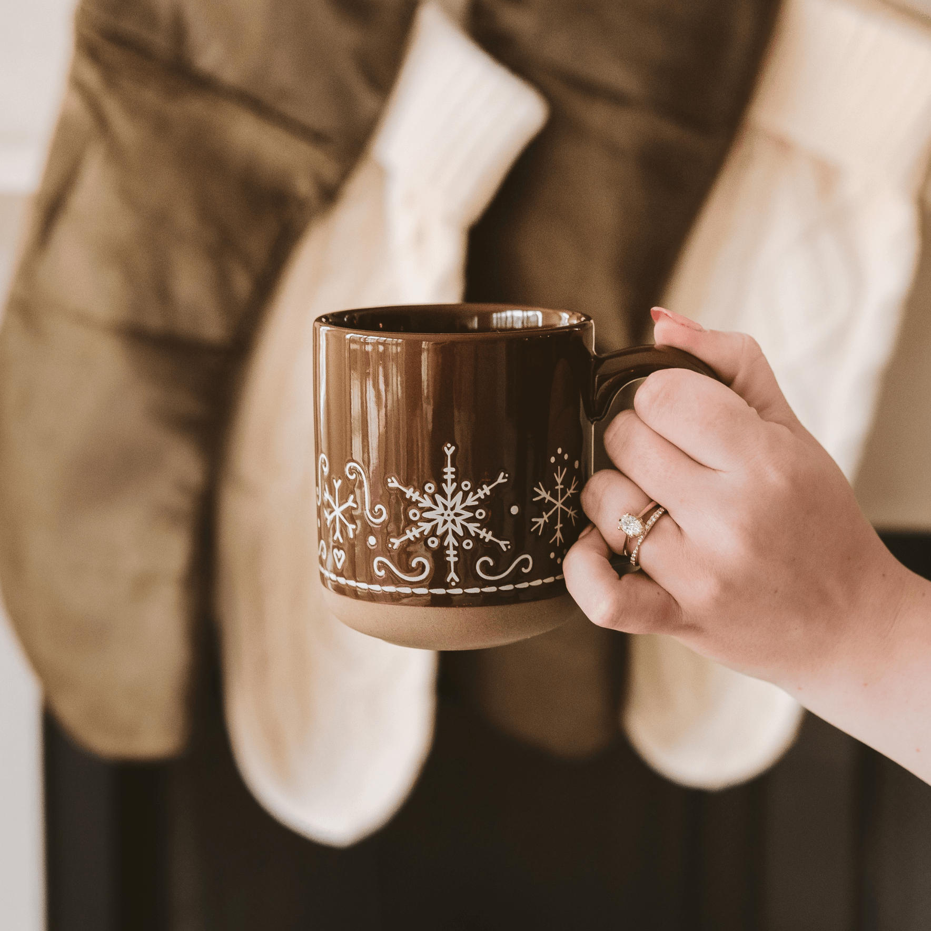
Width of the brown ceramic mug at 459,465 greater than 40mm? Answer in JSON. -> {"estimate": true}
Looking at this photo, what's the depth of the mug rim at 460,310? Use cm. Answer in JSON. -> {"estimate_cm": 48.5}
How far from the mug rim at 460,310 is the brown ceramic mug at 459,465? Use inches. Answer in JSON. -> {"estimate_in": 3.6}
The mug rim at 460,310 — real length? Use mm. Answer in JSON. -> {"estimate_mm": 91}
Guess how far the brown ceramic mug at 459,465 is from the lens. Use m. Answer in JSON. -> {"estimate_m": 0.413}
